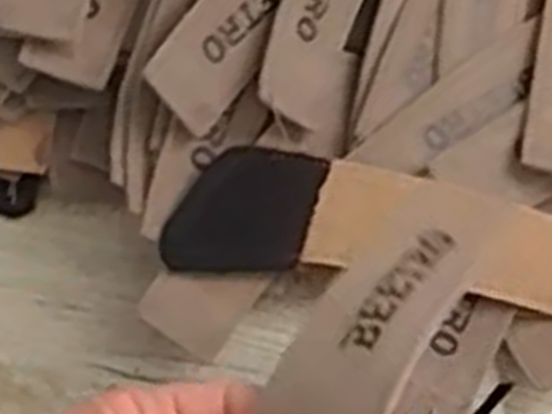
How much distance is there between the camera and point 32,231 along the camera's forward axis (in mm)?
517

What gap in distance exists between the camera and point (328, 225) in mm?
495

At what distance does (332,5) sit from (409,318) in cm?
19.2

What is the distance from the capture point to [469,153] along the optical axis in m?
0.512

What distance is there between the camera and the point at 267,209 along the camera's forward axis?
1.610ft

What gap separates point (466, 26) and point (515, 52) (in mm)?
24

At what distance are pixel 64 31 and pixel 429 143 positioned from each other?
0.159 meters

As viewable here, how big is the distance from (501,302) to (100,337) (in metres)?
0.167

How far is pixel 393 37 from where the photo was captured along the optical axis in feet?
1.730

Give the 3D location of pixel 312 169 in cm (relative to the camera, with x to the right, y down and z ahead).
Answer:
(1.4, -1.5, 49.6)

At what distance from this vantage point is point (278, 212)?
19.36 inches

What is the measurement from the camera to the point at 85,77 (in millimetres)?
491

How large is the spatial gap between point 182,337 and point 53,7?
0.145m

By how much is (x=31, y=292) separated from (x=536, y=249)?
21.2 centimetres

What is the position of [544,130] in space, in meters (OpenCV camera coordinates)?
(0.111, -0.031, 0.516)

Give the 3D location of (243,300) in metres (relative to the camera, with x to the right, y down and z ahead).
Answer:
(-0.014, 0.039, 0.489)

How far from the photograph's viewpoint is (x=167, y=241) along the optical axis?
48.1cm

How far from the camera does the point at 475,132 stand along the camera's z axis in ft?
1.697
